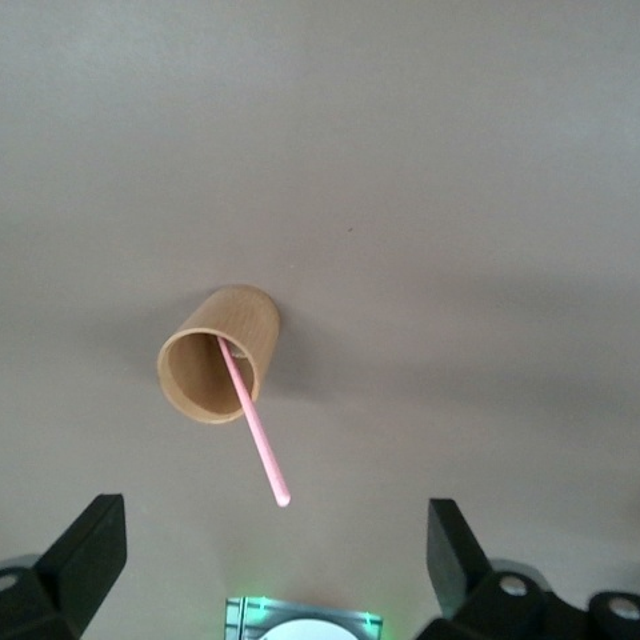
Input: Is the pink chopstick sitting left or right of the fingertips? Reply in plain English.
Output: With the gripper as reference, the pink chopstick sits to the left.
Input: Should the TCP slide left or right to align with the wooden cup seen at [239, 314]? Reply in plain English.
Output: From the hand's current position, the wooden cup is to the left.
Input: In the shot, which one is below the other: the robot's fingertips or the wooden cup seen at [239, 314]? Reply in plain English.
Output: The robot's fingertips appear below the wooden cup seen at [239, 314] in the shot.
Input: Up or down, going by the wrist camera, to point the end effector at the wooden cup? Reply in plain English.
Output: As shown by the wrist cam, the gripper reaches the wooden cup in aim by moving up.
